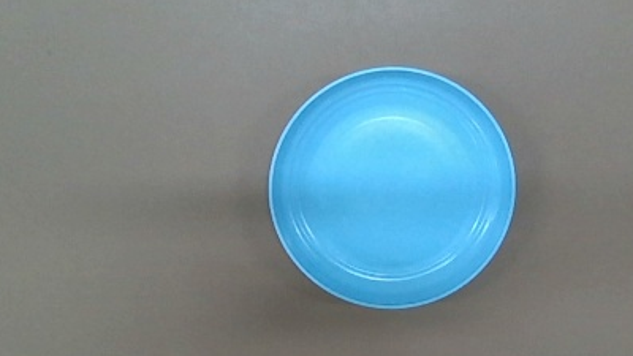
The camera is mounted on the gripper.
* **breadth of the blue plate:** 8 in
